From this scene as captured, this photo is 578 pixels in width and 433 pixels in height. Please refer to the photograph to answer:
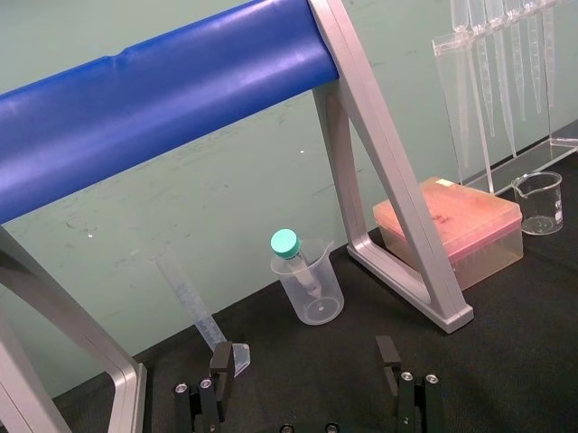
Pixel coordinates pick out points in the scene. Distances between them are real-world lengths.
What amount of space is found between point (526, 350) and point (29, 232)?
73.1cm

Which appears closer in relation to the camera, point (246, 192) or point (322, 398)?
point (322, 398)

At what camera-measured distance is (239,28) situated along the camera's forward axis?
24.3 centimetres

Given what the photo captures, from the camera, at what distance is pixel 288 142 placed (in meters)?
0.67

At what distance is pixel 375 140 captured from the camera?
247 mm

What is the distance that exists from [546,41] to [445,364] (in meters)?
0.29

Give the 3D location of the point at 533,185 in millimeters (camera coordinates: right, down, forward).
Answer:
(206, -27, 303)

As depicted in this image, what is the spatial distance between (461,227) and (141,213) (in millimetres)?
553

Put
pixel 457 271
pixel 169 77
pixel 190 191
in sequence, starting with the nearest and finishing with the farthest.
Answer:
1. pixel 169 77
2. pixel 457 271
3. pixel 190 191

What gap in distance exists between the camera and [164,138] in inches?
9.60

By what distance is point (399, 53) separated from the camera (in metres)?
0.67

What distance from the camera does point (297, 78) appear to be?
0.25m

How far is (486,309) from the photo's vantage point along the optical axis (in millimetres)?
276

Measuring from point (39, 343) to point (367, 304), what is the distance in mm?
682

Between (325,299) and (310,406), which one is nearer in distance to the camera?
(310,406)

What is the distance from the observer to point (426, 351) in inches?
10.64

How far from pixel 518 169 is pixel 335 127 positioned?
18.8 centimetres

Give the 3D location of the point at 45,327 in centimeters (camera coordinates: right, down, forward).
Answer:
(-47.2, 21.2, 67.9)

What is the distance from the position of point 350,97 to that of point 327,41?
1.60 inches

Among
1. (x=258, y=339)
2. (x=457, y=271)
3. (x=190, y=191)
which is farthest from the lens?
(x=190, y=191)

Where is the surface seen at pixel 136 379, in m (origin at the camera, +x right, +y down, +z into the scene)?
(-0.163, 0.171, 0.373)

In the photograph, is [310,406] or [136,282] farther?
[136,282]

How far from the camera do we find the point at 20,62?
0.53m
